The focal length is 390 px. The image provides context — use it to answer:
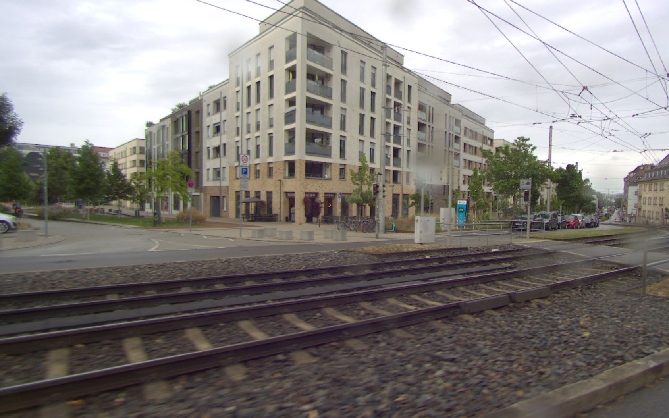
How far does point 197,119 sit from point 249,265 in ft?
181

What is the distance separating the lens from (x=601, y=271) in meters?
8.35

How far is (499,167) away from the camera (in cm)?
3830

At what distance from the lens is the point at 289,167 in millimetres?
44992

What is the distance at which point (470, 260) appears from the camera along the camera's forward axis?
10.7 metres

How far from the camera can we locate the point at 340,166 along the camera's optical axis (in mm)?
42608

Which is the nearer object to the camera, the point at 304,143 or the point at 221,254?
the point at 221,254

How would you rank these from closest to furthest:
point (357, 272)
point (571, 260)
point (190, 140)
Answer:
1. point (357, 272)
2. point (571, 260)
3. point (190, 140)

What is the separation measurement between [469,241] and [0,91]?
2628 cm

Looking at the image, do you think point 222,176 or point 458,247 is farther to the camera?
point 222,176

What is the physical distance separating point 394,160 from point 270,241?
36876 mm

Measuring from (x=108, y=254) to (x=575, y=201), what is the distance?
70.8m

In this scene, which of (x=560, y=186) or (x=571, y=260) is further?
(x=560, y=186)

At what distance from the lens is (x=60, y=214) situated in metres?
35.4

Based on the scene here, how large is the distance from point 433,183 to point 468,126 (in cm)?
1994

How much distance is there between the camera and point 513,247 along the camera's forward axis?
1495cm

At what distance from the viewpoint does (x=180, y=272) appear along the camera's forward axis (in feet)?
29.3

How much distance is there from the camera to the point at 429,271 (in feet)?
27.9

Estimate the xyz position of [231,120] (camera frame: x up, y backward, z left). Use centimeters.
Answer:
(1035, -4829, 1251)

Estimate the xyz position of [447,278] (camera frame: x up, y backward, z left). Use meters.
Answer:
(-1.32, -7.67, -2.25)

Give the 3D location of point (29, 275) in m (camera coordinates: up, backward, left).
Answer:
(-1.25, -8.02, 6.00)

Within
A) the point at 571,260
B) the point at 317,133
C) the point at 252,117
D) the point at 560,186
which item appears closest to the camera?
the point at 571,260

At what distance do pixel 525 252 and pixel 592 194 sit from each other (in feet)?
209
